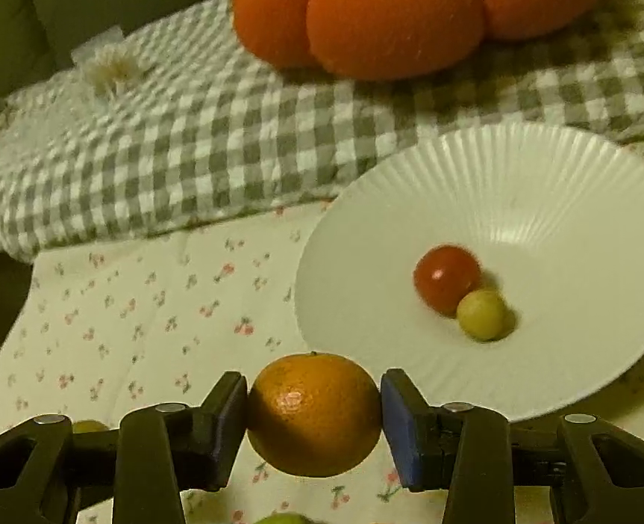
Measured point to point, the red fruit @ (445, 279) and the small pale yellow fruit @ (483, 314) are 2.9 centimeters apart.
Seen from the camera, of the red fruit @ (445, 279) and the green fruit @ (280, 523) the further one is the red fruit.
The small pale yellow fruit @ (483, 314) has a depth from the camera of 26.8 centimeters.
From where the picture was taken, the white ribbed plate @ (576, 196) is about 29.8 centimeters away.
Of the spot at (629, 59) and the spot at (189, 161), the one farther from the camera is the spot at (189, 161).
